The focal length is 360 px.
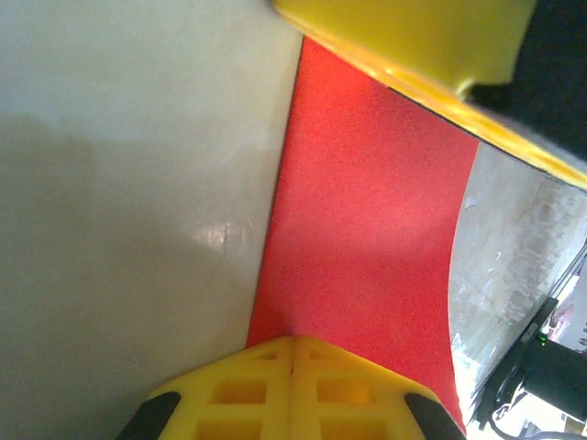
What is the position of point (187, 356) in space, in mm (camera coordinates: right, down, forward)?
(-20, 26, 71)

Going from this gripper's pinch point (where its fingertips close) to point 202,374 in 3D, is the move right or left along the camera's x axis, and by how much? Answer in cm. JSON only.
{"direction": "left", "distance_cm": 1.8}

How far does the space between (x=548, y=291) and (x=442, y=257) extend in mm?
376

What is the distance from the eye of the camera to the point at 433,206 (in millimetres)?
121

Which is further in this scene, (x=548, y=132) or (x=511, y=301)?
(x=511, y=301)

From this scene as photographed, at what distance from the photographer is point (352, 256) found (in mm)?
98

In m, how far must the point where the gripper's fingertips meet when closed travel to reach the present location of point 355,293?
0.025

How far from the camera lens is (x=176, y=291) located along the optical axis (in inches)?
2.54

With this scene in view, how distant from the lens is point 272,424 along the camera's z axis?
0.055 meters

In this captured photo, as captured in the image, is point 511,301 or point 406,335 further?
point 511,301

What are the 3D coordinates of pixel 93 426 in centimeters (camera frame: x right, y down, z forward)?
(-3.3, 3.5, 6.1)

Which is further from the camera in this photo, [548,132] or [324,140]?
[324,140]

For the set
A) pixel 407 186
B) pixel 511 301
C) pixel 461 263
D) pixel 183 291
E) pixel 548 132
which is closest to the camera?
pixel 548 132

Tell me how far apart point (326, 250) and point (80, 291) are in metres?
0.054

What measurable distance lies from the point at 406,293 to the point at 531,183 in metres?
0.141

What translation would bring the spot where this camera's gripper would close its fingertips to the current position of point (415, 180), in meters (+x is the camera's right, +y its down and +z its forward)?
(0.038, -0.047, 0.015)

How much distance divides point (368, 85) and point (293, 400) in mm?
67

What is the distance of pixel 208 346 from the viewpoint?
0.243ft

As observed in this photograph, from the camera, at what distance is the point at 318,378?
0.230ft

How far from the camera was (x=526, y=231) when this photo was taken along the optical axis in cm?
23.7

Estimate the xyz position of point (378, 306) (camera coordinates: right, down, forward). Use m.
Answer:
(0.029, 0.027, 0.115)

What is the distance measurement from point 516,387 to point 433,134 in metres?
0.367

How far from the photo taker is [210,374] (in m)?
0.071

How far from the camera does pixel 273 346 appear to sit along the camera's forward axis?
0.272ft

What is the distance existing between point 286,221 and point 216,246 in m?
0.017

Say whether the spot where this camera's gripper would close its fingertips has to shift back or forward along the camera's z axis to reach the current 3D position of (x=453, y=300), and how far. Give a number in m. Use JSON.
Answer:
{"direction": "forward", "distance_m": 0.084}

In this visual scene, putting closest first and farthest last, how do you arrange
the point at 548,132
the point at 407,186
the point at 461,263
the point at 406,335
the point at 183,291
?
1. the point at 548,132
2. the point at 183,291
3. the point at 407,186
4. the point at 406,335
5. the point at 461,263
